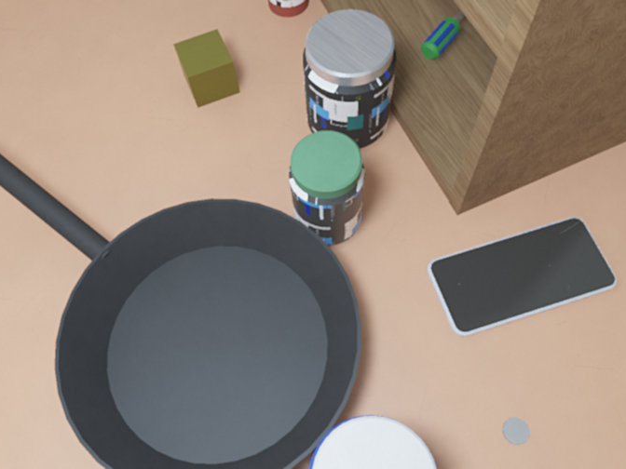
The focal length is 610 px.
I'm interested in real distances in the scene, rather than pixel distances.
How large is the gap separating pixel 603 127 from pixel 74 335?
0.478m

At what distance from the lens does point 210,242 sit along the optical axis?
54.7 centimetres

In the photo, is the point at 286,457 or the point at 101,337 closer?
the point at 286,457

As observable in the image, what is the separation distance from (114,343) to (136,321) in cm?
2.6

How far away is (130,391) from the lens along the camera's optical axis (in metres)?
0.496

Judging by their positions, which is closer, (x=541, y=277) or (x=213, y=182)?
(x=541, y=277)

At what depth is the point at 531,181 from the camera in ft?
1.864

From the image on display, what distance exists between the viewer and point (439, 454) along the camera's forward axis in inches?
18.53

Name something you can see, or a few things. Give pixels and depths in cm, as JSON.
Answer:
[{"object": "cube", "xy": [207, 68], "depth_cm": 58.6}, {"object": "jar", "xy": [327, 185], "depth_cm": 46.1}, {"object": "coin", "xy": [516, 431], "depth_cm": 47.4}, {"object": "screwdriver", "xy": [442, 37], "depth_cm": 60.3}]

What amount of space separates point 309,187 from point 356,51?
13.0 centimetres

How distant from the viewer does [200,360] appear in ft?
1.658

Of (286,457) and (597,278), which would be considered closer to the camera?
(286,457)

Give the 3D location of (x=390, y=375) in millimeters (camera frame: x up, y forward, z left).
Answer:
(-116, 498, -64)

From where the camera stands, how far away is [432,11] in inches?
25.49

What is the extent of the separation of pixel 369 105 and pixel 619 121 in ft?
0.722

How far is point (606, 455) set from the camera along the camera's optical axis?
46.6cm

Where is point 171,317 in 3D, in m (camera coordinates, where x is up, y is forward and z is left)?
(-0.072, 0.522, 0.122)

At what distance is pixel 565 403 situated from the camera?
19.04 inches
